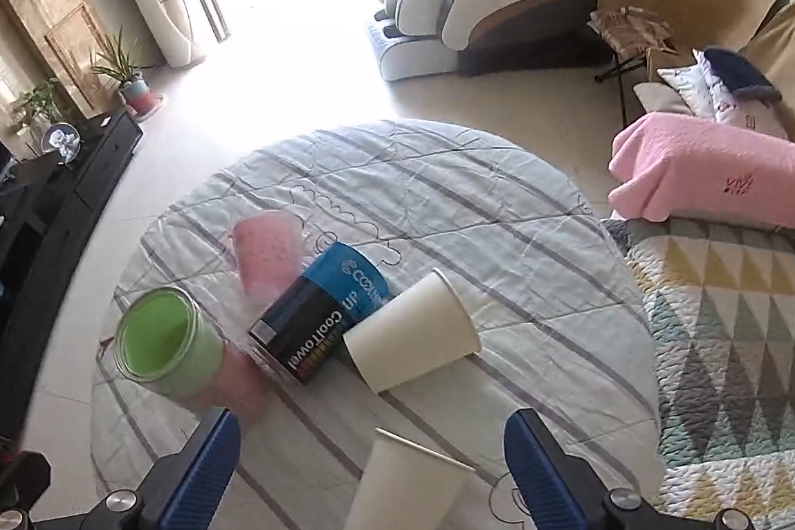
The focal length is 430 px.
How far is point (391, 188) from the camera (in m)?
0.440
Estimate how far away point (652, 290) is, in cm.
70.3
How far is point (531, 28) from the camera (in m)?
1.410
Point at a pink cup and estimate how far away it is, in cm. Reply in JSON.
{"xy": [268, 257], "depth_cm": 36.1}
